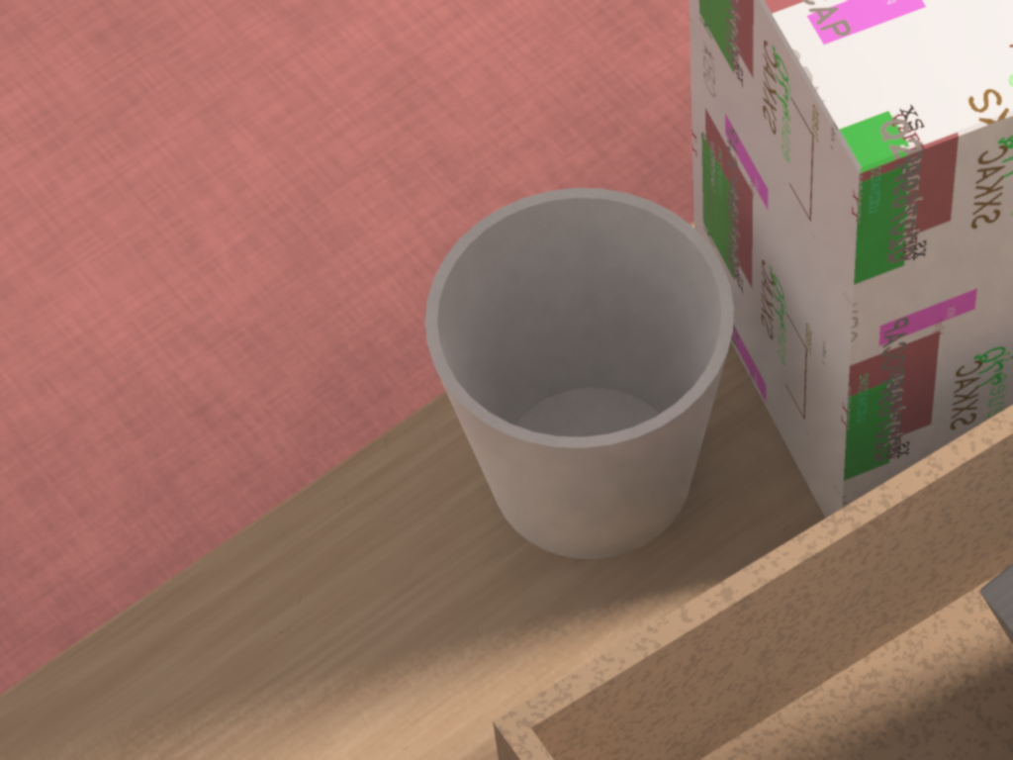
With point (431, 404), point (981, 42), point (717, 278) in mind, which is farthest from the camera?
point (431, 404)

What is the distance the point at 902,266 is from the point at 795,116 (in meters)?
0.04

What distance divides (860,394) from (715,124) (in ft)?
0.26

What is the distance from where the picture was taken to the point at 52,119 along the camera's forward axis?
6.811 ft

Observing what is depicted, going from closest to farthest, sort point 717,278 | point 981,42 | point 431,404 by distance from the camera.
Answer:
point 981,42
point 717,278
point 431,404

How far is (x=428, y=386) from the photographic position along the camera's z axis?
195.5cm

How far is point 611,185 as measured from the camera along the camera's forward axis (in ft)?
6.64

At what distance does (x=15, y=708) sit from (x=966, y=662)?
0.24 m

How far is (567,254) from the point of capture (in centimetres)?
83.3

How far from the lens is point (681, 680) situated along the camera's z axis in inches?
30.38

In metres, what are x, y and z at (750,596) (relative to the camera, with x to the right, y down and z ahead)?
(0.056, 0.050, 0.758)

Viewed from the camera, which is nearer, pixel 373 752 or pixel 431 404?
pixel 373 752

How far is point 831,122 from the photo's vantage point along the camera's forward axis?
2.338ft

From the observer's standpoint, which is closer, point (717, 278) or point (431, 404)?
point (717, 278)

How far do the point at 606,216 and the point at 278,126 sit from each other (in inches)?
49.55

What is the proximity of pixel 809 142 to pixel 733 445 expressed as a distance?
148mm

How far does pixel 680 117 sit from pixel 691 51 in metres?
1.25

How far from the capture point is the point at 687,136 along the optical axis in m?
2.04

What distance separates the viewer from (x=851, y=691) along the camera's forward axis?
82.2 cm

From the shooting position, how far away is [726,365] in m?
0.88

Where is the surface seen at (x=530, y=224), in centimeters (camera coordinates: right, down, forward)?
(0.6, -3.9, 82.1)

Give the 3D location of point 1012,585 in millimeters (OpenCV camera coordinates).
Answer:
(117, 47, 756)

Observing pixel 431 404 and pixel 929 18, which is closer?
pixel 929 18
